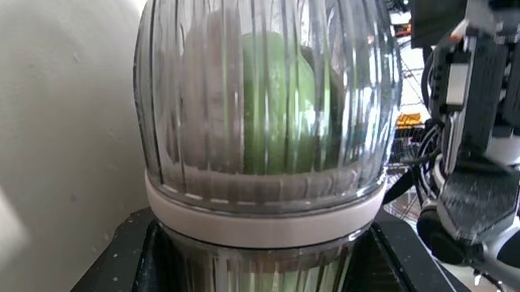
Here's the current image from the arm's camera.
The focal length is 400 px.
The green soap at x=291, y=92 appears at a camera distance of 2.2 in.
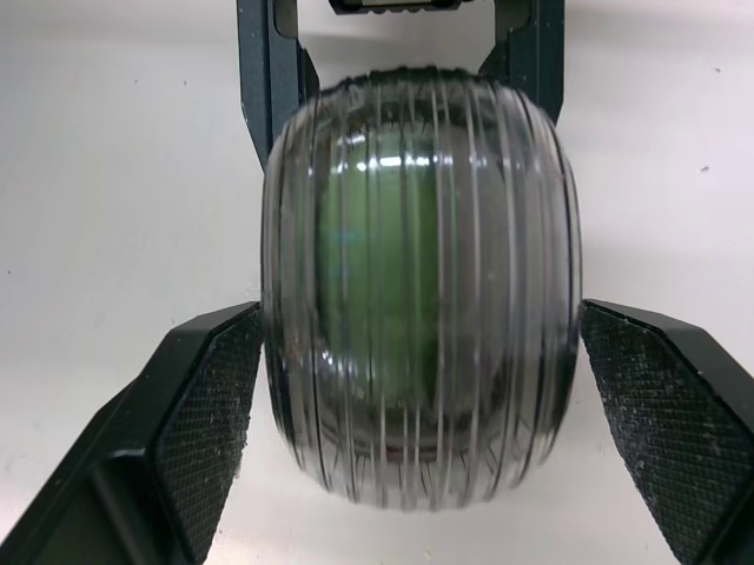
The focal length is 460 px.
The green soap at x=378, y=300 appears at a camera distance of 3.0 in.
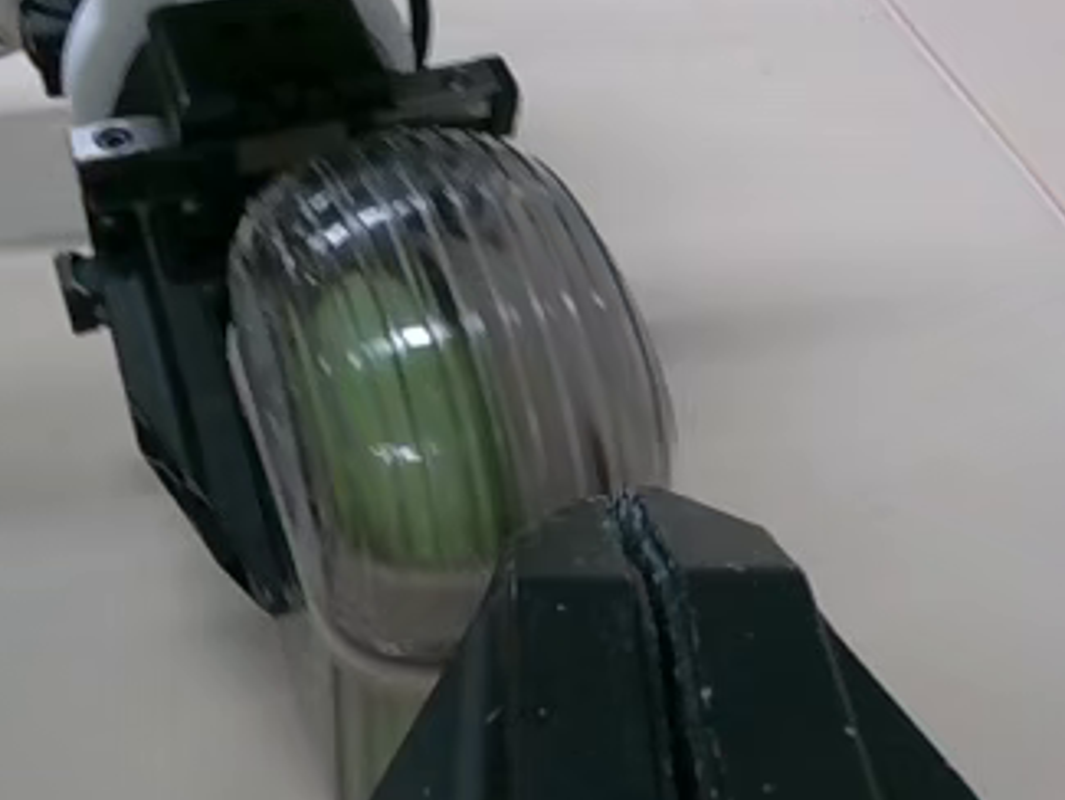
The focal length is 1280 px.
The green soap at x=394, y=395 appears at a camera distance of 5.2 in.
